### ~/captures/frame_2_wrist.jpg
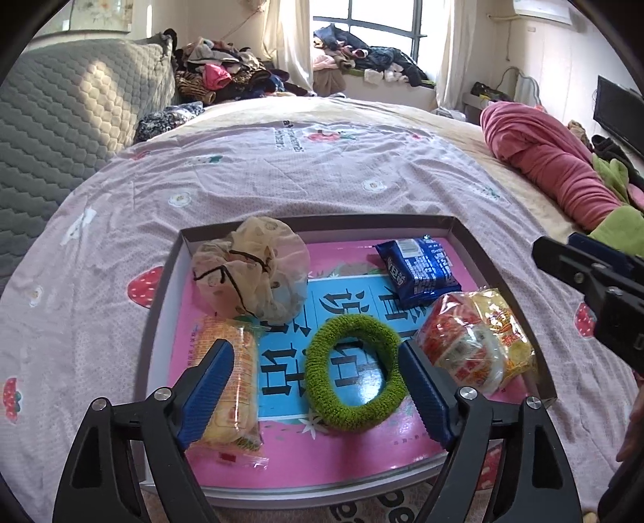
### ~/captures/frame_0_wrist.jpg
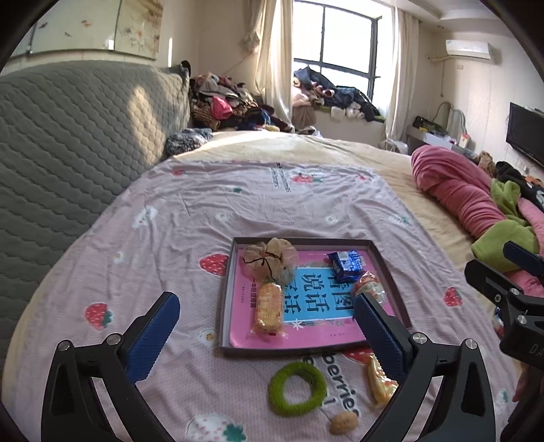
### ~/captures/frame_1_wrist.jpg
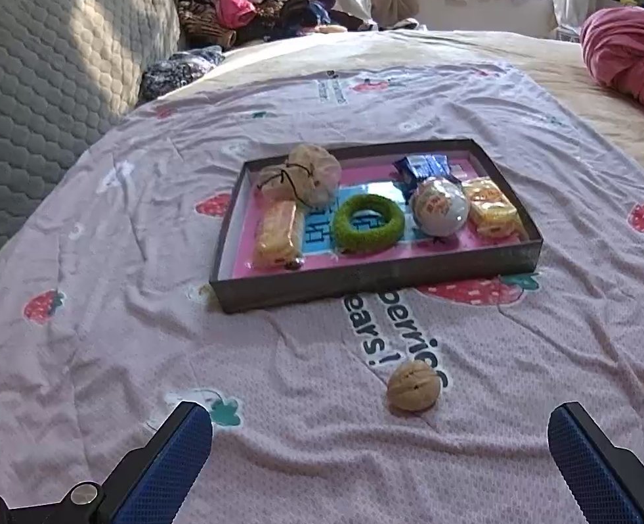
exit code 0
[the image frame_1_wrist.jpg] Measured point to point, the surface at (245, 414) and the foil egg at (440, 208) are 243mm apart.
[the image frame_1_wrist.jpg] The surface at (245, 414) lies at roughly 266mm from the camera.
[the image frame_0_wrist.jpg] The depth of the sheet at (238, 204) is 550mm.
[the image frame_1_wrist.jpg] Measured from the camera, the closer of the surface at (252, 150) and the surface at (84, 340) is the surface at (84, 340).
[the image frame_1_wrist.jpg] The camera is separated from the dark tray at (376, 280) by 346mm.
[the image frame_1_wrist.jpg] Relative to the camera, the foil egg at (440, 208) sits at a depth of 358mm.
